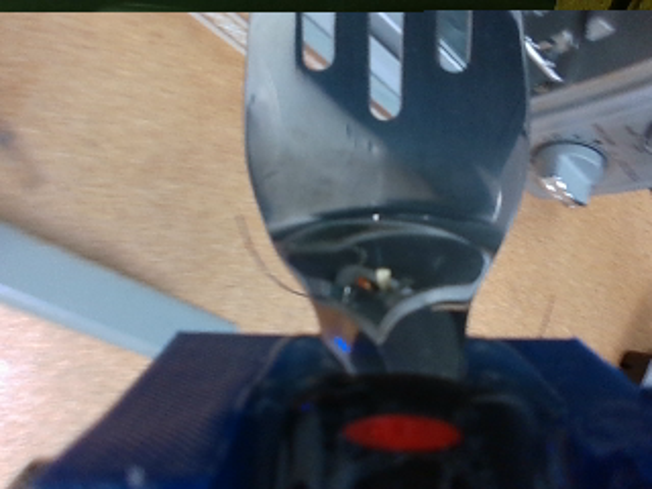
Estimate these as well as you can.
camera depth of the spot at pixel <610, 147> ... 12.4 inches
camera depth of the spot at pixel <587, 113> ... 11.8 inches
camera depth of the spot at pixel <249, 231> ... 13.5 inches
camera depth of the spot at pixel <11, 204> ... 10.6 inches
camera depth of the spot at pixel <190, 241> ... 12.7 inches
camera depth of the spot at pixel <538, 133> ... 12.7 inches
